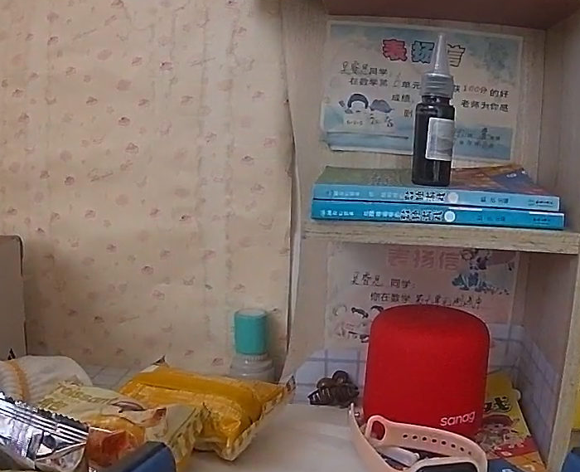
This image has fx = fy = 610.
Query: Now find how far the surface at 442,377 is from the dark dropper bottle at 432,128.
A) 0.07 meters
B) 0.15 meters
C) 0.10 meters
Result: B
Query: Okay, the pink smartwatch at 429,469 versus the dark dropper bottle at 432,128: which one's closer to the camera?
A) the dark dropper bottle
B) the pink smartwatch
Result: B
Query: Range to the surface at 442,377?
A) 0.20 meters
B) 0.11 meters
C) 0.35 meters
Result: C
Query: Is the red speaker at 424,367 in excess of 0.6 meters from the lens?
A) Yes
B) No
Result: B
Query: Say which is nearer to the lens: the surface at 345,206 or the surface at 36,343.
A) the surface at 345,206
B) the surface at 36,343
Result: A
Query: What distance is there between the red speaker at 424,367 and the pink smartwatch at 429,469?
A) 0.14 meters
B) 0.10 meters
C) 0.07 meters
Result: C
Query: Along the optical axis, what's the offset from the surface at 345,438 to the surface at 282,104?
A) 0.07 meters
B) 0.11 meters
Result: A
